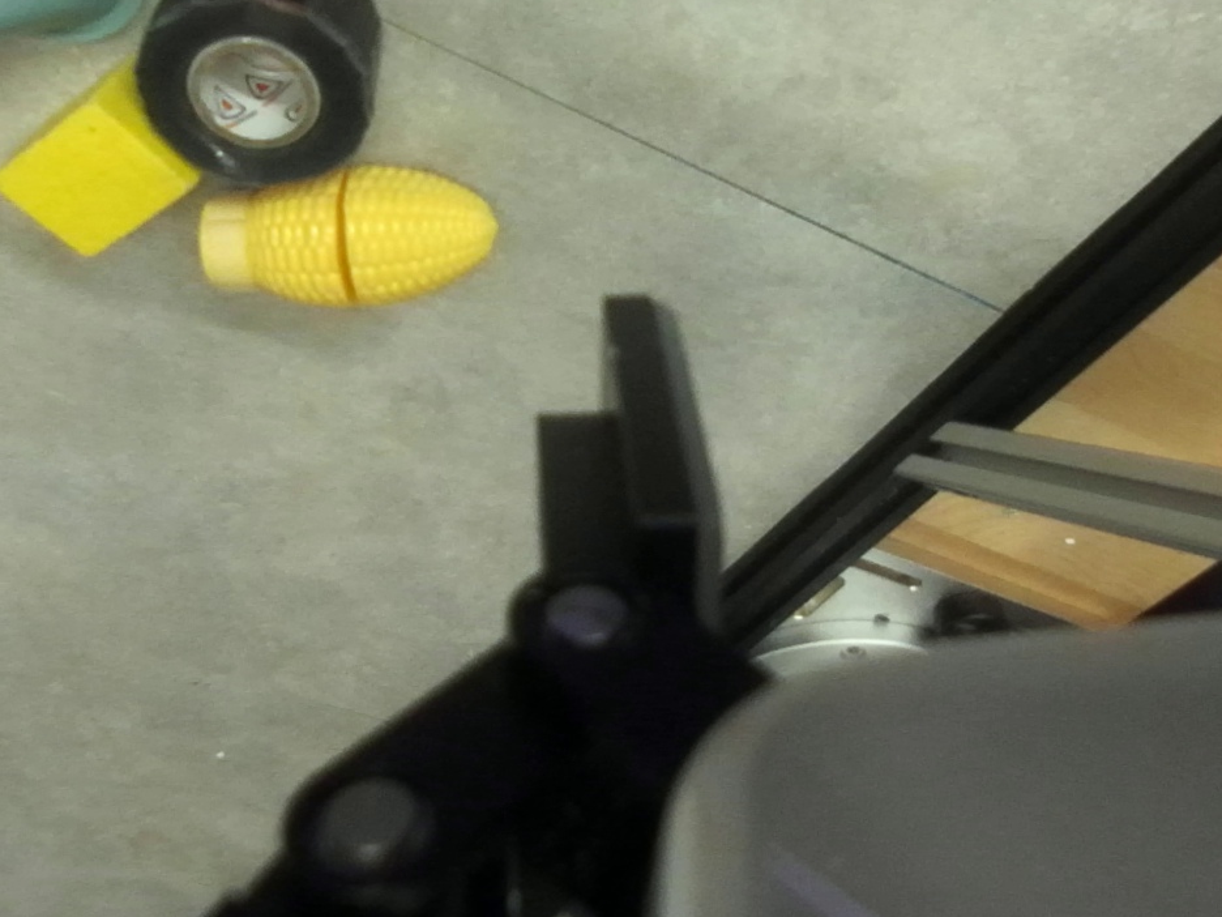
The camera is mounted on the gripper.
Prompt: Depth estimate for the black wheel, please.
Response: Estimated at 33.0 cm.

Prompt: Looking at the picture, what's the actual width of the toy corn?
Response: Looks like 3.6 cm.

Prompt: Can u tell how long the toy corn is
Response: 7.9 cm end to end.

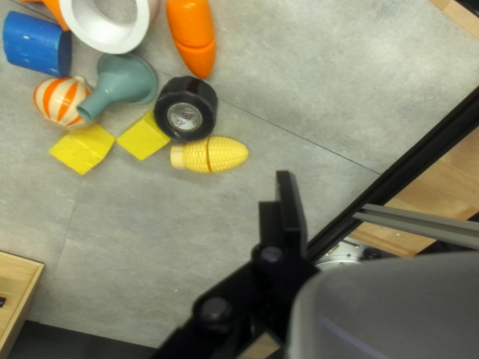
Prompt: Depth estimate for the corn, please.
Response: Estimated at 36.7 cm.

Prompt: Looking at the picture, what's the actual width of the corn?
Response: Looks like 3.6 cm.

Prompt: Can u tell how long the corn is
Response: 8.0 cm end to end.

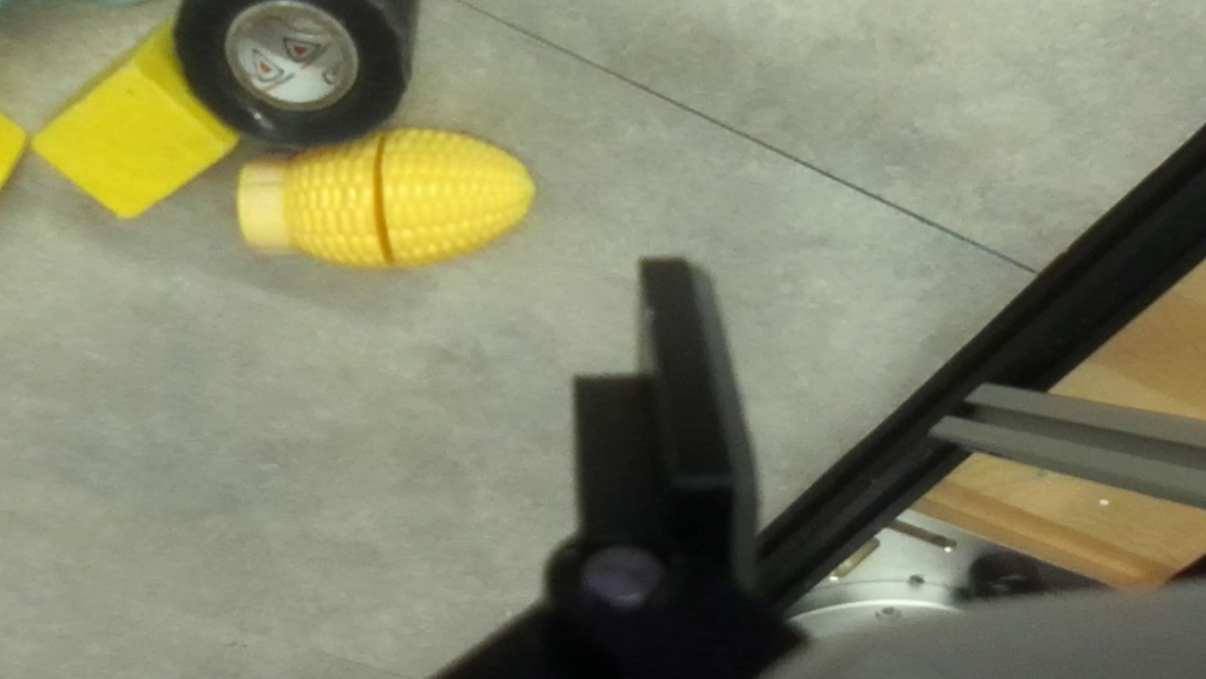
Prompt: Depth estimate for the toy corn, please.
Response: Estimated at 36.7 cm.

